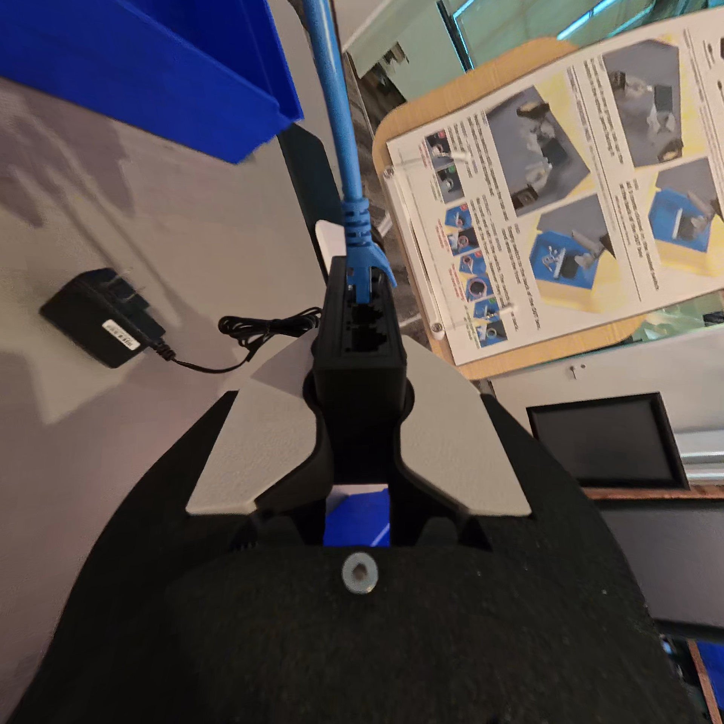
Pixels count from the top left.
### I'd like the distance from the camera to the blue plastic bin @ (157, 78). I need it in metres.
Depth: 0.230 m.

### Tell me the distance from the viewpoint to the surface at (437, 8). I need it in metres.
2.923 m from the camera.

### Which is more close to camera, the surface at (168, 402) or the surface at (264, 232)?
The surface at (168, 402) sits closer.

### Guess how far the surface at (588, 242) is from the lens. I need it in metres.
0.333 m from the camera.

### Straight-line distance, the blue plastic bin @ (157, 78) to the surface at (119, 133)? I need it in metres.
It's about 0.062 m.

### How far away from the viewer does the surface at (615, 334) sit? I need it in metres.
It's roughly 0.339 m from the lens.

### depth from camera for the surface at (16, 654)
I need it in metres.
0.156 m or so.

### The surface at (119, 133) is how far from the camera? I need it in metres.
Estimated at 0.258 m.

